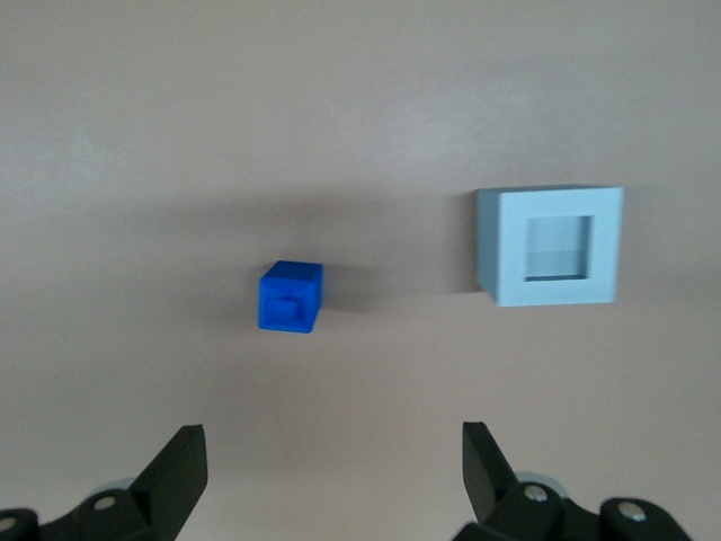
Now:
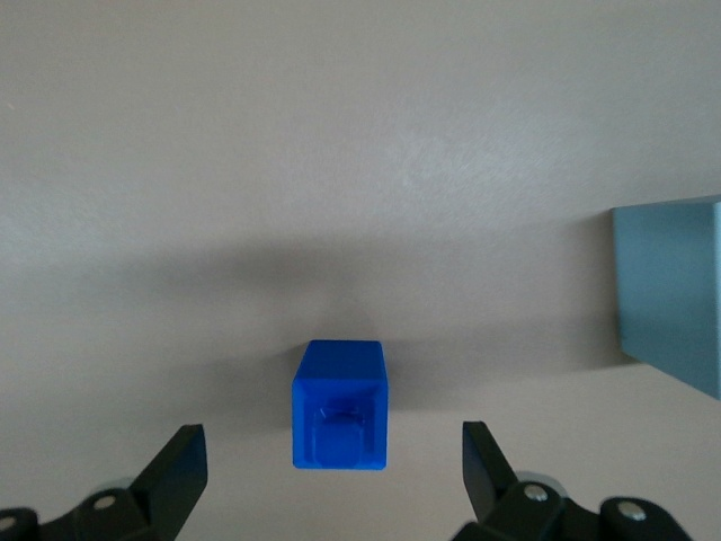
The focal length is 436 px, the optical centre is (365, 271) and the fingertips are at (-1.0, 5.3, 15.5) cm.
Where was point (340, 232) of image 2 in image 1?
[301, 191]
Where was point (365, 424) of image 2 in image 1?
[299, 304]
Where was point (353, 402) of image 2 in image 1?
[293, 292]
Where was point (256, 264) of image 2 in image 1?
[245, 208]
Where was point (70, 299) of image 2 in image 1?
[124, 223]
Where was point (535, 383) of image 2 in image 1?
[420, 300]
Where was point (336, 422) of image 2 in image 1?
[281, 301]
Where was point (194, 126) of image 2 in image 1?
[210, 113]
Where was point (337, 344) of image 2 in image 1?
[294, 263]
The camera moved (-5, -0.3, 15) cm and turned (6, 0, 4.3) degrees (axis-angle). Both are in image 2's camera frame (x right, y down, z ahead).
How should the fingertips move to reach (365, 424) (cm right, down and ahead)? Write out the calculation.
Match in image 1: (299, 304)
Lens distortion: small
Without the rotation = (299, 304) rotated by (-6, 0, -4.3) degrees = (302, 355)
Parallax in y = 355 − 424 = -69 px
Pixels from centre = 355 − 271 = 84 px
Depth = (focal length × move down − pixels from centre × move ahead) / parallax = (436 × (-0.3) − 84 × 15) / (-69) = (-130.8 − 1260) / (-69) = -1390.8 / (-69) = 20.2 cm
Right of the camera = (x − centre x) × depth / focal length = (365 − 365) × 20.2 / 436 = 0.0 cm
Down from the camera = (y − centre y) × depth / focal length = (424 − 271) × 20.2 / 436 = 7.1 cm
From the fingertips = (right, down, depth) − fingertips = (0.0, 7.1, 20.2) − (-1.0, 5.3, 15.5) = (1.0, 1.8, 4.7) cm
Is that point where the fingertips would close? no
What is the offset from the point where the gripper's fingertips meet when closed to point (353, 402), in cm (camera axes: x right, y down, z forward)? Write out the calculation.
Match in image 1: (293, 292)
Lens distortion: small
Without the rotation = (293, 292) rotated by (-6, 0, -4.3) degrees = (296, 344)
Parallax in y = 344 − 402 = -58 px
Pixels from centre = 344 − 271 = 73 px
Depth = (focal length × move down − pixels from centre × move ahead) / parallax = (436 × (-0.3) − 73 × 15) / (-58) = (-130.8 − 1095) / (-58) = -1225.8 / (-58) = 21.1 cm
Right of the camera = (x − centre x) × depth / focal length = (353 − 365) × 21.1 / 436 = -0.6 cm
Down from the camera = (y − centre y) × depth / focal length = (402 − 271) × 21.1 / 436 = 6.3 cm
From the fingertips = (right, down, depth) − fingertips = (-0.6, 6.3, 21.1) − (-1.0, 5.3, 15.5) = (0.4, 1.0, 5.6) cm
Is that point where the fingertips would close? no
